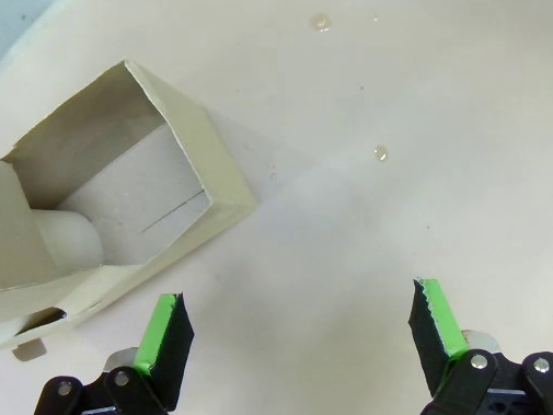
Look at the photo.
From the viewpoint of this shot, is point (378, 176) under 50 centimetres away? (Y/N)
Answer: Y.
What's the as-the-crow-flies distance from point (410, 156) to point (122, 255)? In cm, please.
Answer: 20.2 centimetres.
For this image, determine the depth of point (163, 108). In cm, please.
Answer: 16.4 centimetres.
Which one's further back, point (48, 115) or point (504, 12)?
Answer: Point (504, 12).
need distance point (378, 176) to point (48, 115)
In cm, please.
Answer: 18.8 centimetres.
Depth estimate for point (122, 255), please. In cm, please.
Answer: 26.3 centimetres.
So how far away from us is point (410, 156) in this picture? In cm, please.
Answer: 23.0 centimetres.
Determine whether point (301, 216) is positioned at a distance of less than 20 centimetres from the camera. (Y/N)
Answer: N.
